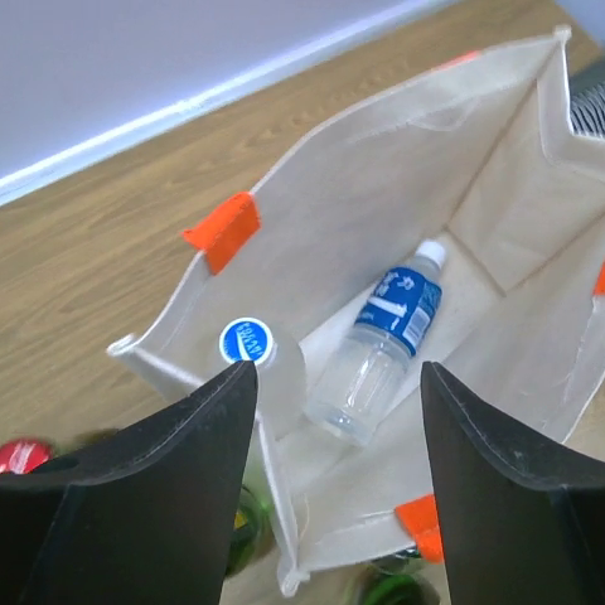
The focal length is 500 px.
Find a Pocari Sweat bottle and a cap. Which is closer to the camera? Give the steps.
Pocari Sweat bottle: at (357, 387), depth ≈ 42.6 cm
Cap: at (18, 456), depth ≈ 20.8 cm
Compare the depths: 20.8 < 42.6
Closer to the camera: cap
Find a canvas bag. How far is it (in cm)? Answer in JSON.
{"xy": [465, 156], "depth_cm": 38.8}
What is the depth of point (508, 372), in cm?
35.6
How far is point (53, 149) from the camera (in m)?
0.53
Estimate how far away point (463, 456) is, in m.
0.09
